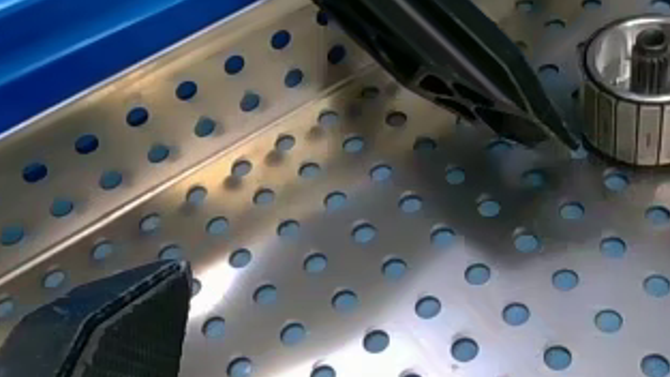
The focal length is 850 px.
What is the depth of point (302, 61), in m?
0.246
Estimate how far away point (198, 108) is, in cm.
23.5
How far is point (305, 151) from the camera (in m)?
0.244
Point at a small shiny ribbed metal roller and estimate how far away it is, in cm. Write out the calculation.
Pixel: (649, 67)
Edge pixels: (648, 166), (654, 16)
Apparent size = √((654 − 648)² + (166 − 16)²) = 150 px
True size ≈ 3.8 cm
Depth = focal length × true size ÷ apparent size = 850 × 3.8 ÷ 150 = 21.5 cm
